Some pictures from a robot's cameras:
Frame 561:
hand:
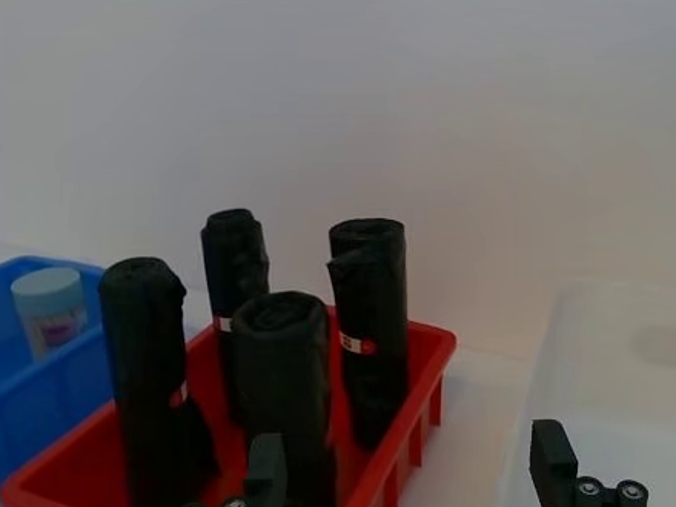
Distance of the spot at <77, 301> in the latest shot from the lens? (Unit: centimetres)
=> Around 51.1 centimeters.
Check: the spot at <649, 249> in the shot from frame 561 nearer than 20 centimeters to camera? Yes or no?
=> No.
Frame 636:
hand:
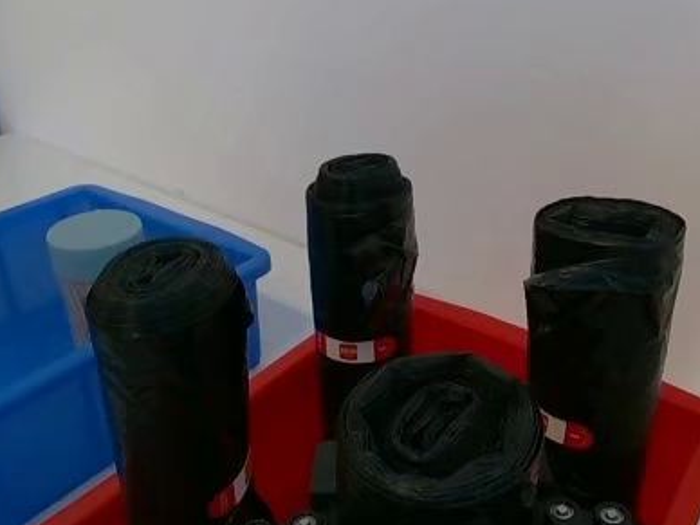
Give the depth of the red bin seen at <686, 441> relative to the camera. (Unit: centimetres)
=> Around 27.8 centimeters.
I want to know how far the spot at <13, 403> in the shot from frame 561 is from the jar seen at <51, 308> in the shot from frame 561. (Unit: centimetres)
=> Around 10.8 centimeters.
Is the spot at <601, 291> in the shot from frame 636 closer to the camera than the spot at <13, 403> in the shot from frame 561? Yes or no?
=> Yes.
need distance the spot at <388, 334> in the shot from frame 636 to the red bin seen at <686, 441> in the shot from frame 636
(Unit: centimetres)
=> Around 12.9 centimeters.
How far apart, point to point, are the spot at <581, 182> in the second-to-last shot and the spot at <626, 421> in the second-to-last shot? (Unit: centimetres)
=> Around 18.0 centimeters.
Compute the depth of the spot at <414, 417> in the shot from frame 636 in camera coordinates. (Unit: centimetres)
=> Around 14.0 centimeters.
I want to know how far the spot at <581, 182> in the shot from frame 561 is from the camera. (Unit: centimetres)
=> Around 44.5 centimeters.
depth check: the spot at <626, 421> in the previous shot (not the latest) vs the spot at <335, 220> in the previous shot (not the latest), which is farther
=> The spot at <335, 220> in the previous shot (not the latest).
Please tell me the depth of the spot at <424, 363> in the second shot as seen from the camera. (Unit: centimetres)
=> Around 14.8 centimeters.
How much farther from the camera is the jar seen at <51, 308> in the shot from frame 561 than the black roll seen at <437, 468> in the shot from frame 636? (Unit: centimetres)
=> 36.6 centimeters.
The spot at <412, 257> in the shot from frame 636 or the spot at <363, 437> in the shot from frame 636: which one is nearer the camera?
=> The spot at <363, 437> in the shot from frame 636.
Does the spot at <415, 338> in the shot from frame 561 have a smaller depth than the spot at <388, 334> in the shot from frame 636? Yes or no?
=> No.
